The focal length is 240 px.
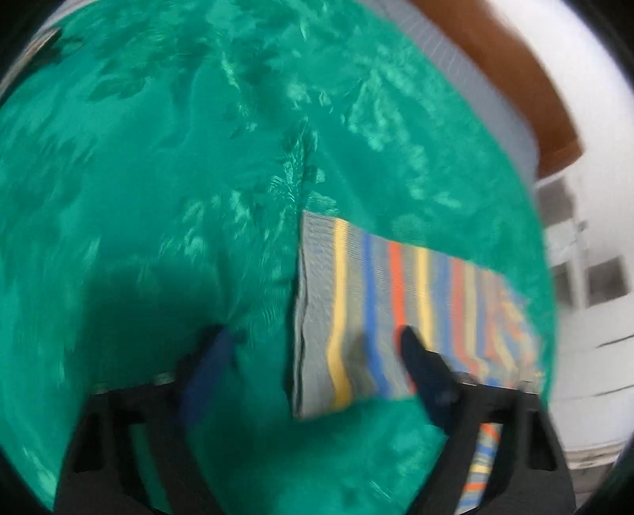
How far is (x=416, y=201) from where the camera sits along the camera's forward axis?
19.5 centimetres

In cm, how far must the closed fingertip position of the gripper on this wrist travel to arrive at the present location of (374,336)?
3.9

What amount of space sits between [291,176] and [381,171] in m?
0.083

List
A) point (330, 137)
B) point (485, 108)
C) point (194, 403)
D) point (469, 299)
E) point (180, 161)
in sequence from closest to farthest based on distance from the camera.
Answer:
point (194, 403) < point (180, 161) < point (330, 137) < point (469, 299) < point (485, 108)

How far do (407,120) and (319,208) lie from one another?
0.657 ft

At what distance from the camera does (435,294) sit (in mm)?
177

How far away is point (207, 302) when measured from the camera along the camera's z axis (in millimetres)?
102

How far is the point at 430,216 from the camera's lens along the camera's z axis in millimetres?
200

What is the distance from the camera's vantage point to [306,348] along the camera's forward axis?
0.383 ft

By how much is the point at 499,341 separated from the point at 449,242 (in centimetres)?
16.3

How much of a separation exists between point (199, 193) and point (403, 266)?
139 millimetres

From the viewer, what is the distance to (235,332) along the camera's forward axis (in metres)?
0.105

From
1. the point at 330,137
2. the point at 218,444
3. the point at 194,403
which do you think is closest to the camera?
the point at 194,403

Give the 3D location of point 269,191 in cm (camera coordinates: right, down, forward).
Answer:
(-2.4, -3.9, 13.0)

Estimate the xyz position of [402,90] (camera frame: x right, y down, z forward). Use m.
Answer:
(0.130, -0.252, 0.273)

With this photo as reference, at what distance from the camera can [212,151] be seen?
119 millimetres

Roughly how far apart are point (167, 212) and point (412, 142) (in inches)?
9.49

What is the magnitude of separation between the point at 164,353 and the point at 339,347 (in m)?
0.088

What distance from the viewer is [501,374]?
8.70 inches

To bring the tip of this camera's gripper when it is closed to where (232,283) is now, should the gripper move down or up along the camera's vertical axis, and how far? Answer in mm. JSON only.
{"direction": "up", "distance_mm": 25}

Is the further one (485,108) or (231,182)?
(485,108)

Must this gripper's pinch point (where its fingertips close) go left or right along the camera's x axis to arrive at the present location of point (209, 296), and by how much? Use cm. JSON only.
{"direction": "left", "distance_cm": 4.6}

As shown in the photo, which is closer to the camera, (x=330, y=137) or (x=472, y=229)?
(x=330, y=137)

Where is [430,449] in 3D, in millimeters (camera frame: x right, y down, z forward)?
(96, 153, 140)

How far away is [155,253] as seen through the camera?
9.4 cm

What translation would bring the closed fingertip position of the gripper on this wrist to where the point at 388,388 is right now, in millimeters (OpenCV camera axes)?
(47, 43, 2)
